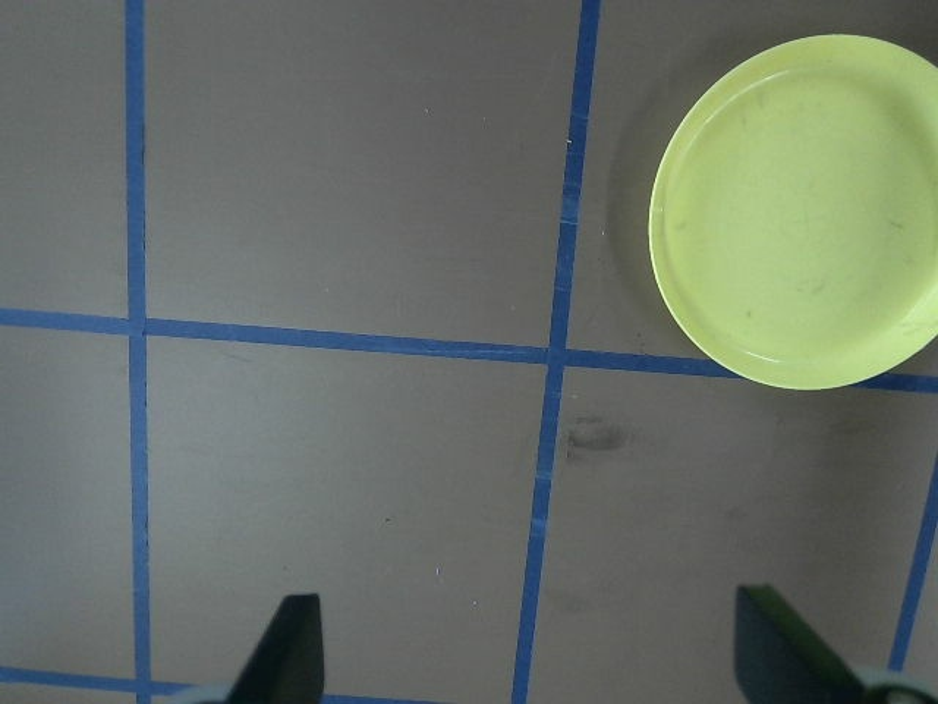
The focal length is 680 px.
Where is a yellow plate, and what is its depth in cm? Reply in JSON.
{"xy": [799, 236], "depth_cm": 37.4}
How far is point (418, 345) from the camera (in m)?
0.392
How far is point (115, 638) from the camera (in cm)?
43.3
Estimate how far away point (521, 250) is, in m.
0.381
